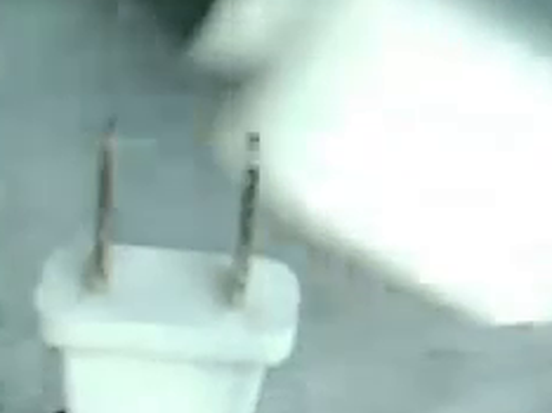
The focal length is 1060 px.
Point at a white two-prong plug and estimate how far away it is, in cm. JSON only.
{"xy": [171, 338], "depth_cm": 10.1}
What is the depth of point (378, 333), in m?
0.16
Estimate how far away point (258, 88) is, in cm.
13.4
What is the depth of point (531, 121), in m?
0.12
